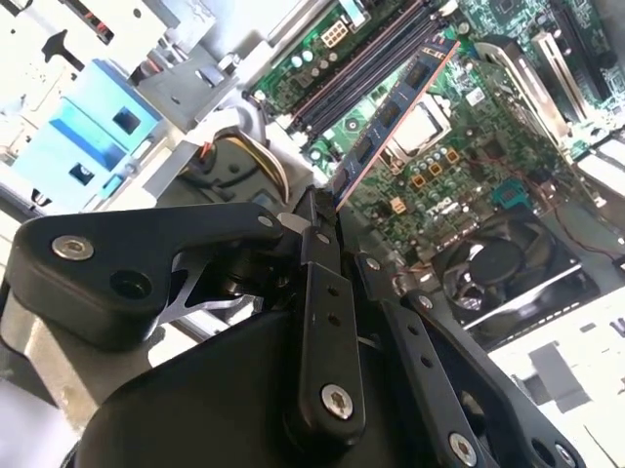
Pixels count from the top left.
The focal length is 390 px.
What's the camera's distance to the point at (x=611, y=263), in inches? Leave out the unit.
10.3
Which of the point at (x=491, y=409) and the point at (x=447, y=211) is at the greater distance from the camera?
point at (x=447, y=211)
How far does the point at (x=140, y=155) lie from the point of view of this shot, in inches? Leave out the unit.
8.2
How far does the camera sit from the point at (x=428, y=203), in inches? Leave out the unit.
15.2
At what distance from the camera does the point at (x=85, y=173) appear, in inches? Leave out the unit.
8.3
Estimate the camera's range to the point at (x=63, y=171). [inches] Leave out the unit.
8.1
